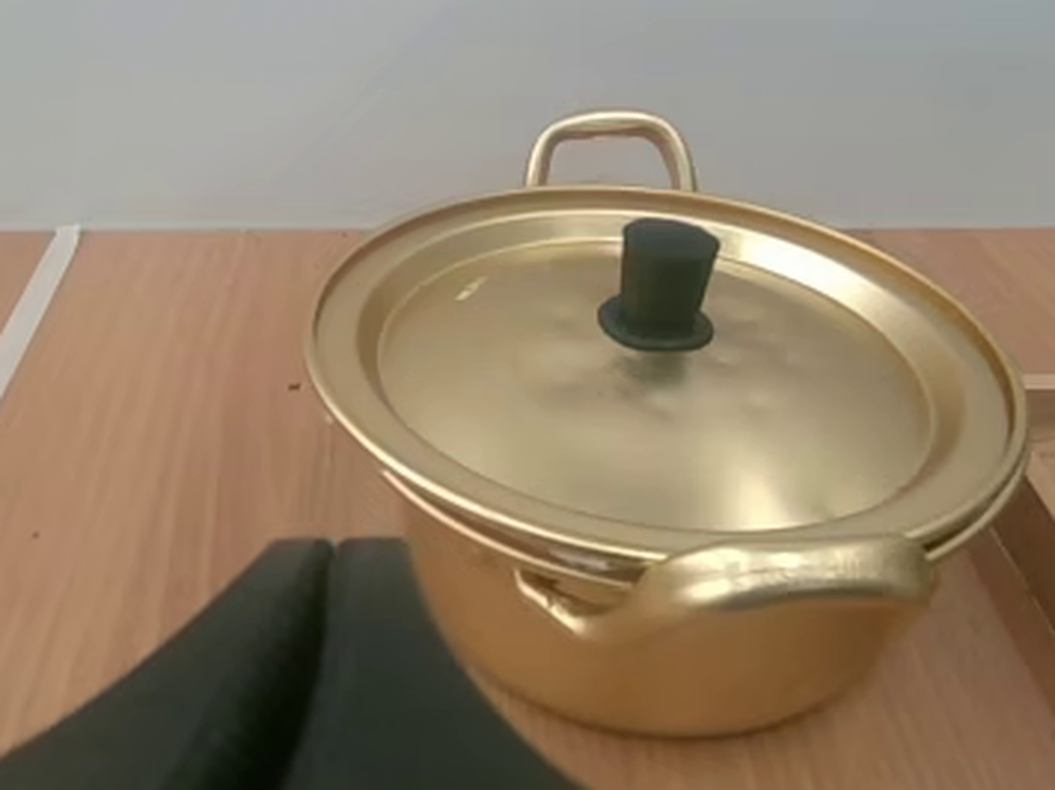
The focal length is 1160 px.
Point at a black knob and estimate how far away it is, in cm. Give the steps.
Location: (670, 256)
Opposite edges: (654, 350), (664, 220)
Apparent span = √((664 - 654)² + (350 - 220)²) = 130 px
Physical span ≈ 3.3 cm
Distance = focal length × physical span / apparent span = 1160 × 3.3 / 130 = 29.4 cm
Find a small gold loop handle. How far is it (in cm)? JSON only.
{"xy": [604, 123], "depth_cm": 36.5}
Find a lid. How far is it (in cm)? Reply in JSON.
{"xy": [637, 375], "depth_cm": 27.1}
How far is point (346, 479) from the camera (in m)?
0.357
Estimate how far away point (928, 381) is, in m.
0.281
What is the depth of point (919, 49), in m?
0.458
